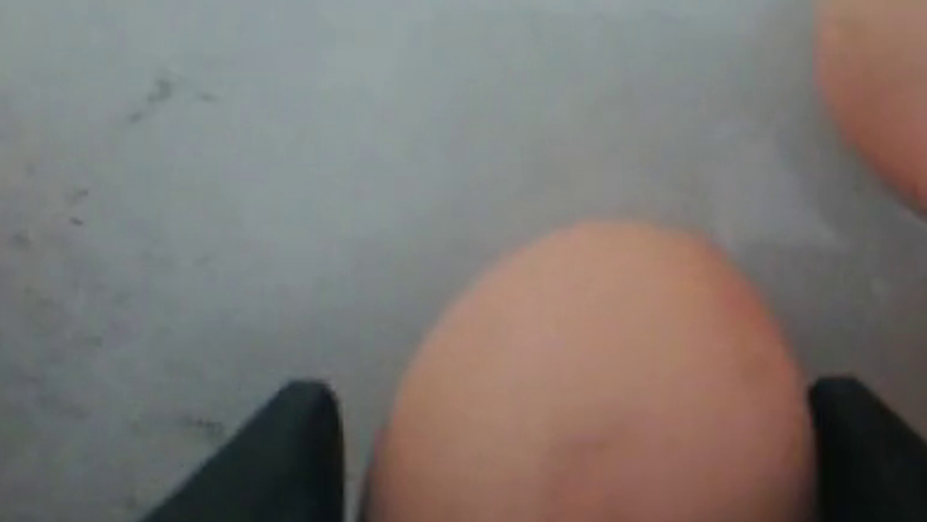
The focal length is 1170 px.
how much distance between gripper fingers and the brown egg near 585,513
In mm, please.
approximately 25 mm
